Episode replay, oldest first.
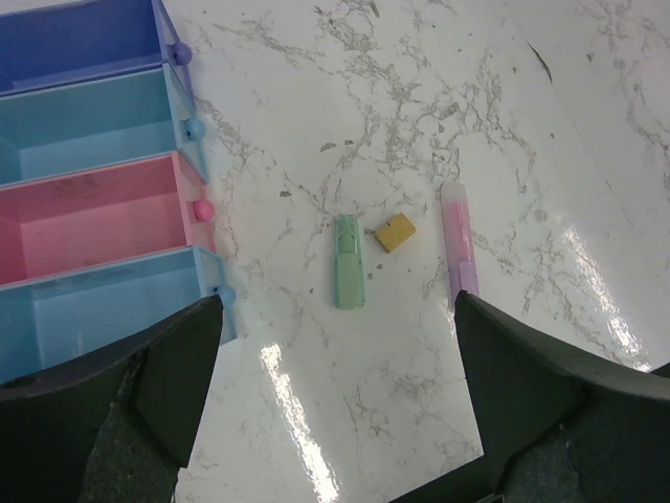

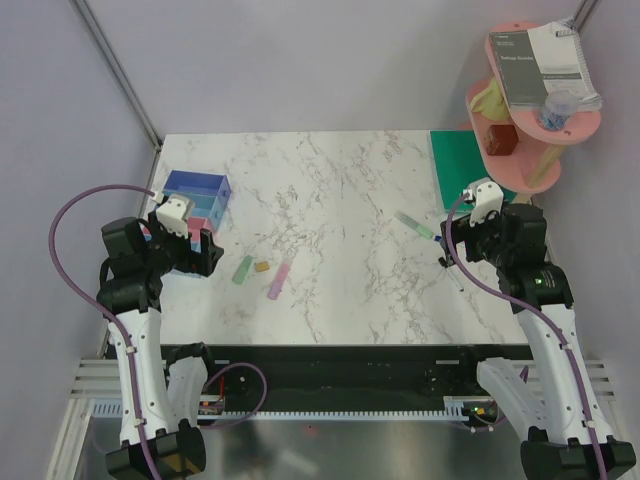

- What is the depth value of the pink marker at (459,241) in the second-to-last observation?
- 38.0 cm
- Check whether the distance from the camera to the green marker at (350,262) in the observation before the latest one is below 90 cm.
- Yes
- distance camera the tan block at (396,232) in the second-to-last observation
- 36.9 cm
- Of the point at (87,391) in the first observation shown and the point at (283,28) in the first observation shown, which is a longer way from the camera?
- The point at (283,28) in the first observation shown
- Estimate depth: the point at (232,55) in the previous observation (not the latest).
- 40.9 cm
